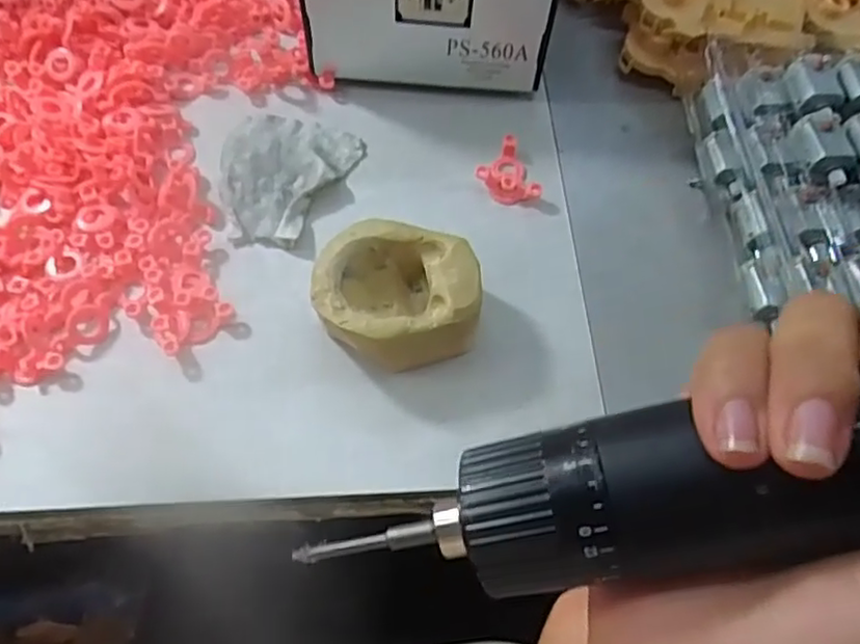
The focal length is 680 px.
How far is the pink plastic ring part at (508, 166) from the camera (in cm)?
34.8
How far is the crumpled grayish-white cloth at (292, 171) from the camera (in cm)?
34.3
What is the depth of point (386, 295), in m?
0.278
